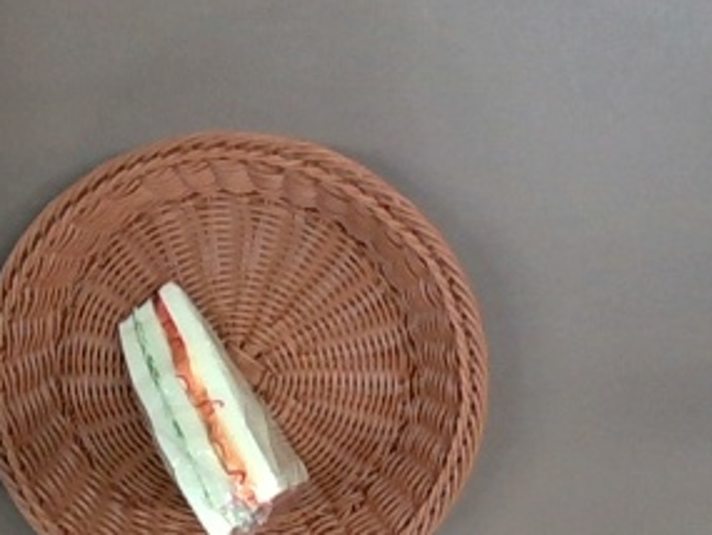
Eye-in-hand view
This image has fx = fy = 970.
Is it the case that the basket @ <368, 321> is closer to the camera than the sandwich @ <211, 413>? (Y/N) N
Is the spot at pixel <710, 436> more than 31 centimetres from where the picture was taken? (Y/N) Y
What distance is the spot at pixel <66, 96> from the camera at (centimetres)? 57.0 centimetres
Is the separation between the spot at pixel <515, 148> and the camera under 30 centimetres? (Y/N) N
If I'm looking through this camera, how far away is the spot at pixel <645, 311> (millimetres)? 618 millimetres
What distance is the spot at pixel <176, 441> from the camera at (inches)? 20.3 inches
